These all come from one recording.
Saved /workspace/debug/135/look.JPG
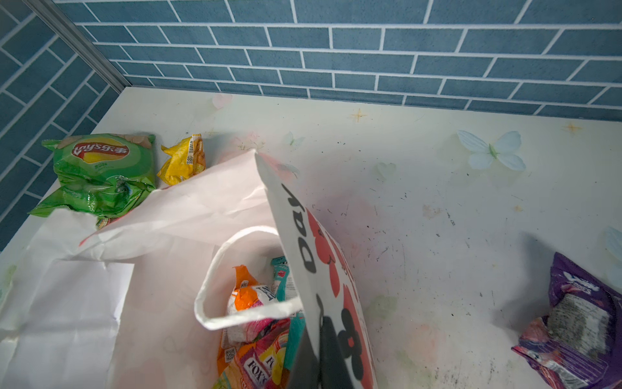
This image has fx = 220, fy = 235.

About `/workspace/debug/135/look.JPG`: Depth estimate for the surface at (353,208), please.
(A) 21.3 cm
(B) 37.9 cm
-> B
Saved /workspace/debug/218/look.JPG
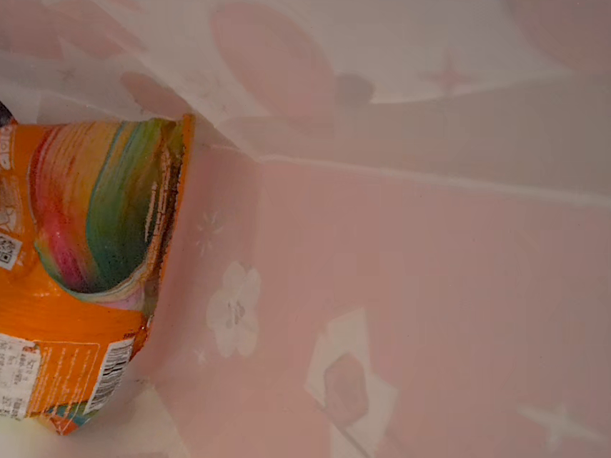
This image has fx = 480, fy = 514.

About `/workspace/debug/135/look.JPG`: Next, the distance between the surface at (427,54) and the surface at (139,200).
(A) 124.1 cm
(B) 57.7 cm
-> B
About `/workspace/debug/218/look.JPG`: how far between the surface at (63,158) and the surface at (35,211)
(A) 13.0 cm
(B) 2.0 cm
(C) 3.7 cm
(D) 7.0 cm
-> B
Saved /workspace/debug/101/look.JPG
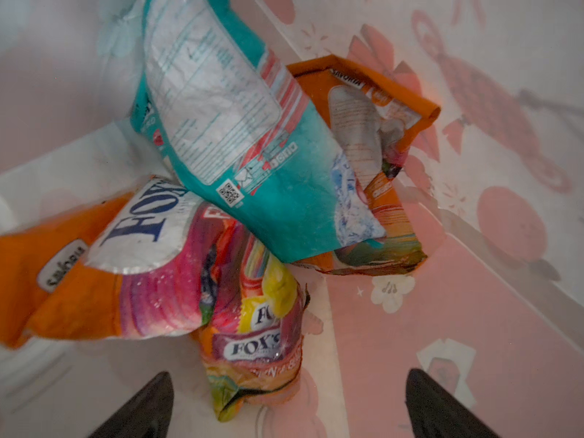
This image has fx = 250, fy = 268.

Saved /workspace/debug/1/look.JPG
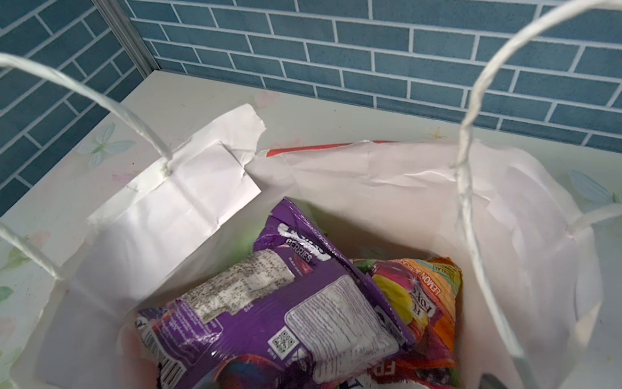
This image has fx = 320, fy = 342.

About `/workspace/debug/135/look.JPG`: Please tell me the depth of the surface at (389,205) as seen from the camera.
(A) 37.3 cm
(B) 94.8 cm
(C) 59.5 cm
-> A
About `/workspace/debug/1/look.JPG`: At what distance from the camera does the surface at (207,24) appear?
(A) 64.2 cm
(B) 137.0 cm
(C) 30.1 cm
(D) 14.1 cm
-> A
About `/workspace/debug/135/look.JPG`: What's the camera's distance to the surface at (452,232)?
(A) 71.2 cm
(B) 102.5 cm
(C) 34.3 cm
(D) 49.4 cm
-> C
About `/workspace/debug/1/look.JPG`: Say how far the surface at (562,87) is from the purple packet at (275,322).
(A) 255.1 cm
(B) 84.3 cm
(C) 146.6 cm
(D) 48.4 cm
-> D
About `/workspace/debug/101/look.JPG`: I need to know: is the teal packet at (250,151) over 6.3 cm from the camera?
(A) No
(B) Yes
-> B
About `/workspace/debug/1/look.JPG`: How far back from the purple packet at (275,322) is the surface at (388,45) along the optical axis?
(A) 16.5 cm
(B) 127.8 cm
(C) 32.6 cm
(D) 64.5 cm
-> C
